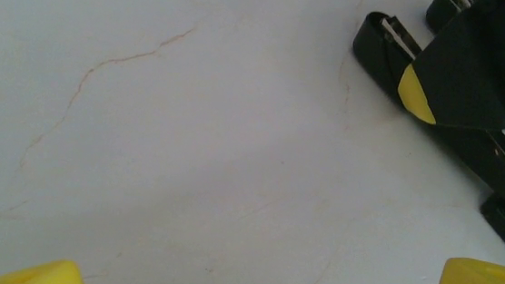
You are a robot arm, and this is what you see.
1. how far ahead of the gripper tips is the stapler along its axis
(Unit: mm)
95 mm
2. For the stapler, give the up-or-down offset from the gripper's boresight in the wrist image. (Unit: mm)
up: 25 mm
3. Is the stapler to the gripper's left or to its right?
right
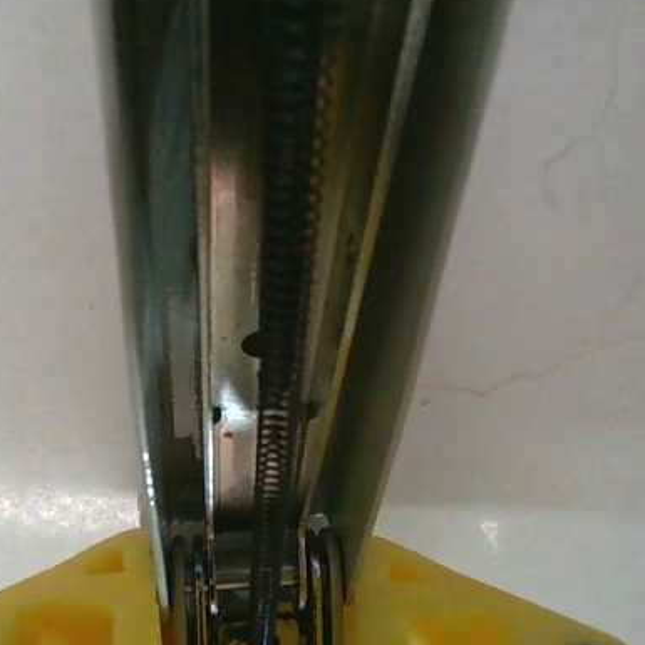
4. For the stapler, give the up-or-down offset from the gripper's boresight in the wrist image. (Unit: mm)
up: 67 mm
